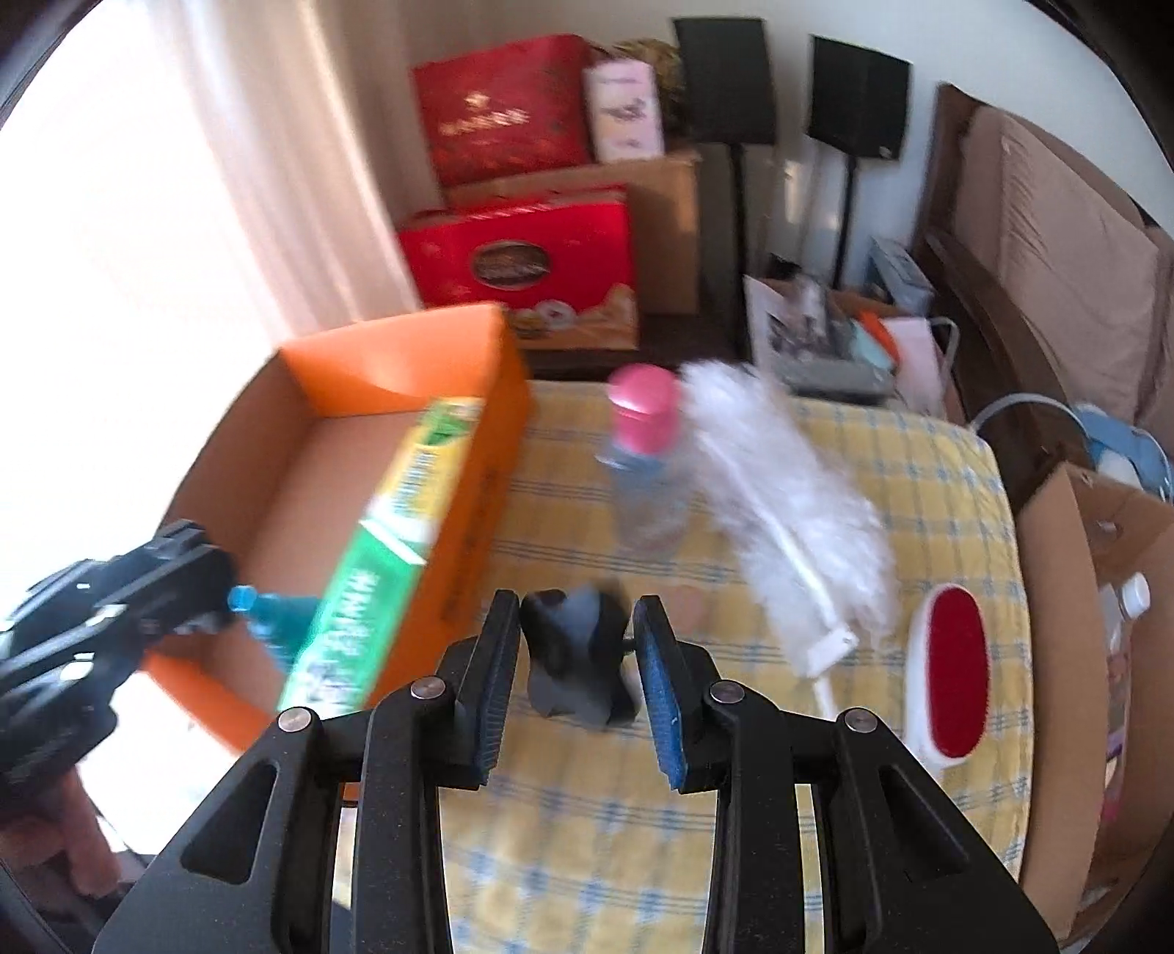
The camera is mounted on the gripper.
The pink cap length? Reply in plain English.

End to end, the pink cap spans about 37 mm.

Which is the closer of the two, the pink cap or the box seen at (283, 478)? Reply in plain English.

Of the pink cap and the box seen at (283, 478), the one in front from the camera's view is the pink cap.

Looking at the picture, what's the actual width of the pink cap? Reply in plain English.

The real-world width of the pink cap is close to 26 mm.

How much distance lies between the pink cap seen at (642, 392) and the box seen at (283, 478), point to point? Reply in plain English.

The box seen at (283, 478) lies at a distance from the pink cap seen at (642, 392) of about 353 mm.

